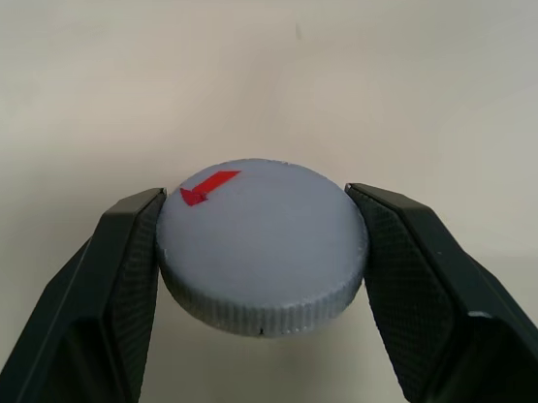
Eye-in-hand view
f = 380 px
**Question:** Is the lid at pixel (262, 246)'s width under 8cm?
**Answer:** yes

